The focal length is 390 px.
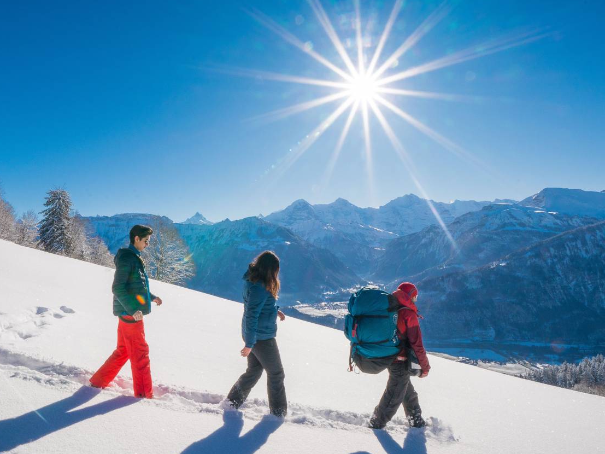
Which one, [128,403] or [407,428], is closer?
[128,403]

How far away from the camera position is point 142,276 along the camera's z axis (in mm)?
4711

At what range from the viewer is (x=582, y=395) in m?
9.50

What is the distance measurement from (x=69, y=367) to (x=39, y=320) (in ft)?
8.32

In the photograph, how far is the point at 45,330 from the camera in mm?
6415

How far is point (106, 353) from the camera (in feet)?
20.0

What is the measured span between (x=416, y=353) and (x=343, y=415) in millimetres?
1253

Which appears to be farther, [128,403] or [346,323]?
[346,323]

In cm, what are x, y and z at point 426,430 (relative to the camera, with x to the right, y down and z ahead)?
(138, 238, 527)

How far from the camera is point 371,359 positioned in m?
4.97

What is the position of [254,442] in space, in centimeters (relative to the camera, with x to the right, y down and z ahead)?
(-52, 202, 398)

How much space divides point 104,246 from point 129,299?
149ft

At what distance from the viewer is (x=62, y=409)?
3.80 m

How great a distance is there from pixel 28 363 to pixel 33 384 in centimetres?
96

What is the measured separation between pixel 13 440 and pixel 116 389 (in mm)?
1672

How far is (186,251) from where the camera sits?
36895 mm

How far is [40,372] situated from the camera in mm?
4718

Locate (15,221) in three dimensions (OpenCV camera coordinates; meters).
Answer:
(-39.89, -0.83, 49.43)

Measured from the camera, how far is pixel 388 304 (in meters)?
4.97

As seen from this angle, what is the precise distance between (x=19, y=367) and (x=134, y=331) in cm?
162
